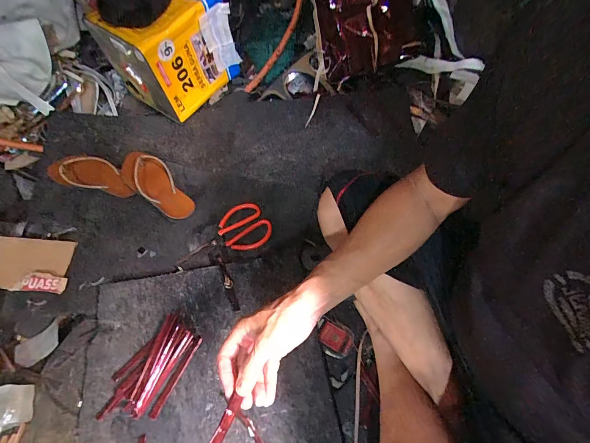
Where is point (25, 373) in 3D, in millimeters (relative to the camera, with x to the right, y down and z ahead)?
(-518, 292, 589)

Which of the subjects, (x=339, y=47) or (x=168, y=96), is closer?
(x=168, y=96)

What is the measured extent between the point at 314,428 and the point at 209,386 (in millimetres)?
188

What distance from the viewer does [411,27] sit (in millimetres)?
919

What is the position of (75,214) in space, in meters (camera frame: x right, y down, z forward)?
(-0.530, -0.018, 0.740)

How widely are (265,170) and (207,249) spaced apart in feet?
0.848

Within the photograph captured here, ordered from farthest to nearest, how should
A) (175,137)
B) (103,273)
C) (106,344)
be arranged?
(175,137), (103,273), (106,344)

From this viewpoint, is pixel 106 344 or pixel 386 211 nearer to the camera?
pixel 386 211

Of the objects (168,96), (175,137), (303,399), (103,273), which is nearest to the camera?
(303,399)

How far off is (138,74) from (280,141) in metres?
0.382

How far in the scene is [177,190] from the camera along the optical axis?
74.0 centimetres

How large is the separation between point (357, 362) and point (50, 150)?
0.922 m

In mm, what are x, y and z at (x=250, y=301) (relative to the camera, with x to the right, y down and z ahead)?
(-87, 156, 600)

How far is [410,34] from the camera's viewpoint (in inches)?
37.07

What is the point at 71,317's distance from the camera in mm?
630

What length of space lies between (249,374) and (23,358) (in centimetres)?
56.5

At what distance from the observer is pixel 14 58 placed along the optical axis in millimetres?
831

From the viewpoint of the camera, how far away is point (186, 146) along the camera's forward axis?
829mm

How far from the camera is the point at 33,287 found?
637 mm

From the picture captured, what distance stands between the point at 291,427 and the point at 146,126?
0.818m

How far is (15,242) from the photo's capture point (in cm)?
66.6

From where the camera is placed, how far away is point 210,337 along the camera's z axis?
564 millimetres

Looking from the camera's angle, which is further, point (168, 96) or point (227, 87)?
point (227, 87)
